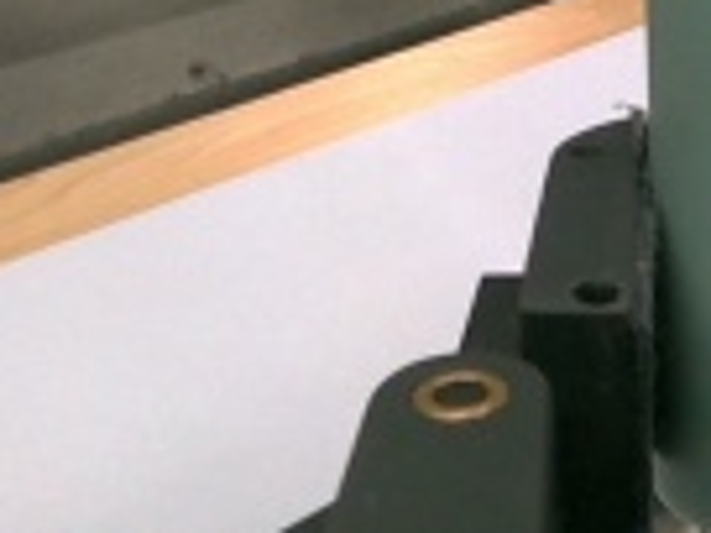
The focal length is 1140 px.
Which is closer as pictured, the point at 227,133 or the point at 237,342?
the point at 237,342

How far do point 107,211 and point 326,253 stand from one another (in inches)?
4.39

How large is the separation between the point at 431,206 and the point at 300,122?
107 mm

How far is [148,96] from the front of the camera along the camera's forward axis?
66.59 inches

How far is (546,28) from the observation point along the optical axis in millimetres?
634

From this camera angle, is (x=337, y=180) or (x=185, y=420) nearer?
(x=185, y=420)

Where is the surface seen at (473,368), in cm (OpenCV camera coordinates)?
(0.8, 0.6, 7.4)

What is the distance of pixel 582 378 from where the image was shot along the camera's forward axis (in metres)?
0.075

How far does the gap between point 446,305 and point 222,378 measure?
87 millimetres

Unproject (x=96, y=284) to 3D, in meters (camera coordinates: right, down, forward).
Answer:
(-0.096, 0.005, 0.486)

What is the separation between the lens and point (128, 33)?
1.821 metres

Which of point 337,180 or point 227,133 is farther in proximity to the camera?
point 227,133

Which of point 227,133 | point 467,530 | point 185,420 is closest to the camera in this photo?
point 467,530

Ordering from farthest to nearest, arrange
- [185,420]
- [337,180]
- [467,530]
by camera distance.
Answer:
[337,180] > [185,420] > [467,530]

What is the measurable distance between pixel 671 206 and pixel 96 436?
36.3 cm

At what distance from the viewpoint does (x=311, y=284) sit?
476 mm

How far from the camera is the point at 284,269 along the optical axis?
48.5 cm

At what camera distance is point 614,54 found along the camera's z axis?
592 mm

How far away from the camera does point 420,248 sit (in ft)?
1.605

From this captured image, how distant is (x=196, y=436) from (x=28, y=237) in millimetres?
156

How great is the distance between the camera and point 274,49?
1771 mm

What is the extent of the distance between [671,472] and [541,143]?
0.454 meters

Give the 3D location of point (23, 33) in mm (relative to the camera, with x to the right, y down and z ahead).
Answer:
(-475, -351, 1832)
